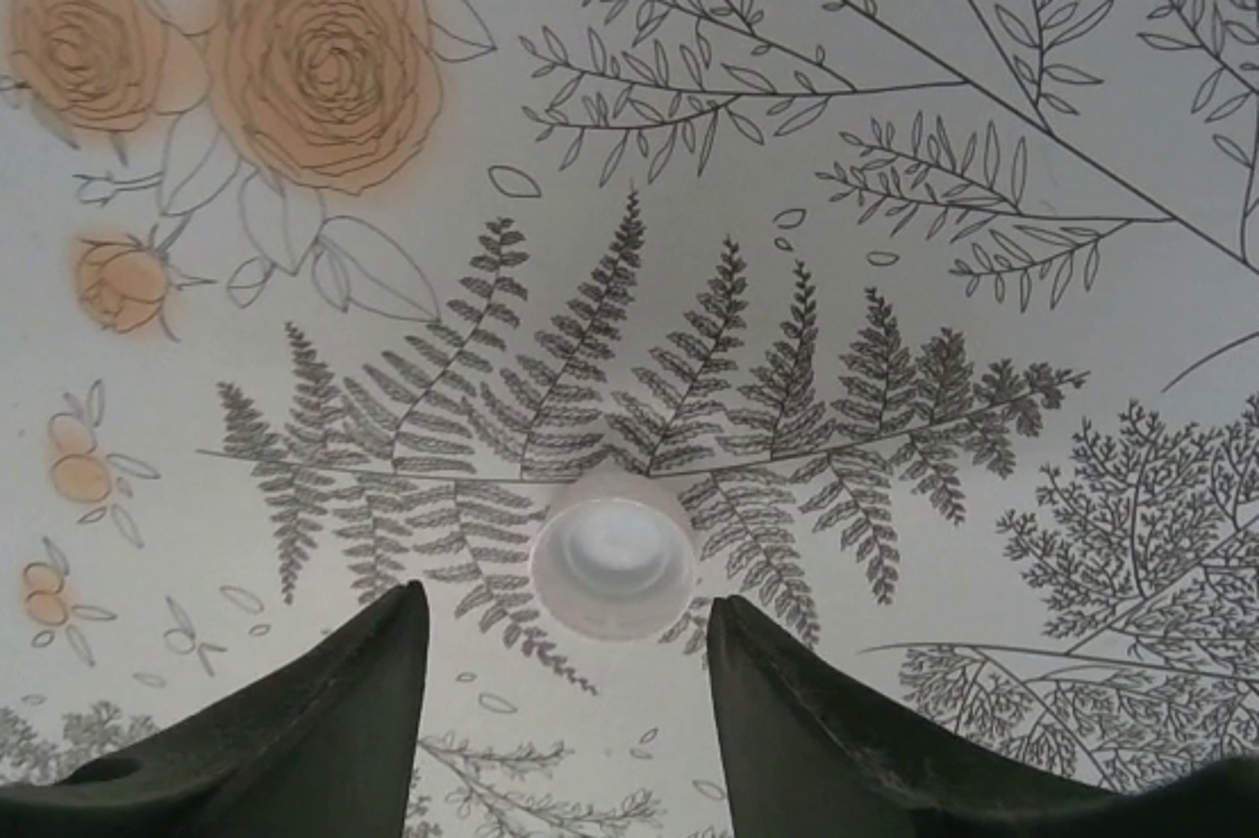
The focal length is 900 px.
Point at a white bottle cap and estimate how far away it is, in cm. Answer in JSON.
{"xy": [614, 566], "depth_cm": 16.8}
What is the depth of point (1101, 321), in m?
0.15
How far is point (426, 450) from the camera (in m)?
0.17
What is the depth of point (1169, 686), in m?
0.18
